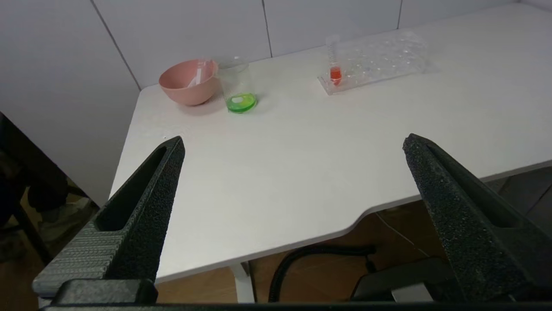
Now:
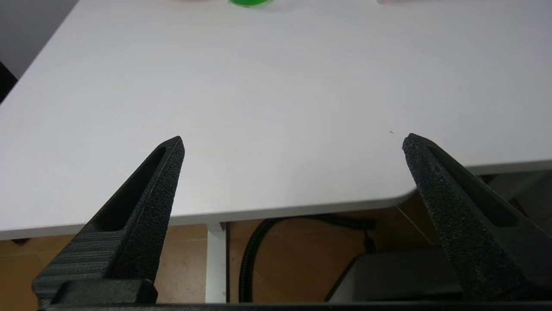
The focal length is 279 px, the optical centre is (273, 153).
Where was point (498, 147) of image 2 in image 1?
[402, 189]
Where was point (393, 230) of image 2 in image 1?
[394, 251]
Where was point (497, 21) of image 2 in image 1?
[405, 98]
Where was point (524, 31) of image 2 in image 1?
[422, 103]
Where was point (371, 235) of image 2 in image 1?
[375, 259]
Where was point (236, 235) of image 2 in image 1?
[261, 278]
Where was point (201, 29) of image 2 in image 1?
[214, 137]
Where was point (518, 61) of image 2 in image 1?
[417, 127]
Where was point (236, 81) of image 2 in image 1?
[243, 171]
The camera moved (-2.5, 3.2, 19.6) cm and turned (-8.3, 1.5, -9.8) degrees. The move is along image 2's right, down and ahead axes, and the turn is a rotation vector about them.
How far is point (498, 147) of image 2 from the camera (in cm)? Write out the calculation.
In image 1: (402, 189)
Lens distortion: small
Without the rotation = (402, 189) rotated by (8.3, -1.5, 9.8) degrees = (387, 169)
Parallax in x = 387 - 498 = -111 px
Pixels from centre = 387 - 273 = 114 px
Depth = (focal length · move right - pixels from centre · move ahead) / parallax = (279 · (-2.5) - 114 · 19.6) / (-111) = (-697.5 - 2234.4) / (-111) = -2931.9 / (-111) = 26.4 cm
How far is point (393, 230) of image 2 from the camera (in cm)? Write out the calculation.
In image 1: (394, 251)
Lens distortion: small
Without the rotation = (394, 251) rotated by (8.3, -1.5, 9.8) degrees = (366, 224)
Parallax in x = 366 - 393 = -27 px
Pixels from centre = 366 - 273 = 93 px
Depth = (focal length · move right - pixels from centre · move ahead) / parallax = (279 · (-2.5) - 93 · 19.6) / (-27) = (-697.5 - 1822.8) / (-27) = -2520.3 / (-27) = 93.3 cm
